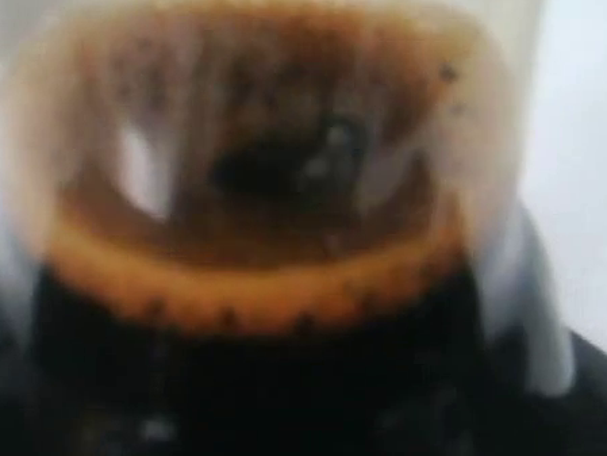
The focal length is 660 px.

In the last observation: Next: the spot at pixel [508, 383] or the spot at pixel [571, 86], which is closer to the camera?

Should be the spot at pixel [508, 383].

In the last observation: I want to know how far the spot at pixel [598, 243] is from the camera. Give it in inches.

Somewhere near 11.9 inches.

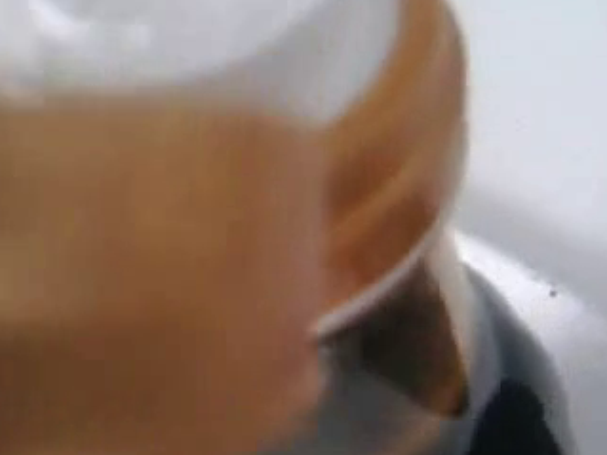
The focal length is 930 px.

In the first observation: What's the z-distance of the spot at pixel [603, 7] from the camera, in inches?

Looks like 17.1 inches.

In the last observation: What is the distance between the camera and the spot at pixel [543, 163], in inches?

Depth: 14.1 inches.

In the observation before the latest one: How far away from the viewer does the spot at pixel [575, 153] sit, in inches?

Depth: 13.5 inches.

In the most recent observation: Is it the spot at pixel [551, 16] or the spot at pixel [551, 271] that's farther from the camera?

Farther: the spot at pixel [551, 16]

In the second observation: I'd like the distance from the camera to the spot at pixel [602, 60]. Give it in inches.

It's roughly 15.2 inches from the lens.

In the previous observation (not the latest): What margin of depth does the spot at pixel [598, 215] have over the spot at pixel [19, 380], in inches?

It's 8.2 inches deeper.

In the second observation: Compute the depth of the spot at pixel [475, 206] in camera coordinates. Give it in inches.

Its depth is about 13.9 inches.

